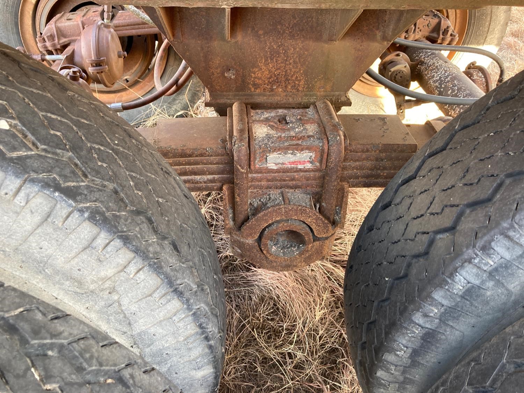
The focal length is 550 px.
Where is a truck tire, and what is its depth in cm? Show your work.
Location: (474, 35)
Endpoints: (340, 113), (510, 12)
Size in pixels = sqrt((510 - 340)^2 + (113 - 12)^2) = 198 px
Physical size ≈ 73.4 cm
Depth = focal length * physical size / size in pixels = 550 * 73.4 / 198 = 203.9 cm
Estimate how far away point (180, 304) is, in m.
0.980
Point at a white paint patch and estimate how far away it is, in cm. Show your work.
Location: (290, 160)
Endpoints: (267, 160), (312, 159)
Size in pixels = sqrt((312 - 267)^2 + (160 - 159)^2) = 45 px
Physical size ≈ 9.8 cm
Depth = focal length * physical size / size in pixels = 550 * 9.8 / 45 = 119.8 cm
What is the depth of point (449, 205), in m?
1.002
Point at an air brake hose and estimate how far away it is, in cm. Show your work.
Location: (456, 50)
Endpoints: (395, 39), (505, 67)
Size in pixels = sqrt((505 - 395)^2 + (67 - 39)^2) = 114 px
Physical size ≈ 35.6 cm
Depth = focal length * physical size / size in pixels = 550 * 35.6 / 114 = 171.8 cm
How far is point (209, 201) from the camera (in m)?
1.867
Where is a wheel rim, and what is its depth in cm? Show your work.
Location: (458, 27)
Endpoints: (360, 93), (468, 14)
Size in pixels = sqrt((468 - 360)^2 + (93 - 14)^2) = 134 px
Physical size ≈ 50.7 cm
Depth = focal length * physical size / size in pixels = 550 * 50.7 / 134 = 208.1 cm
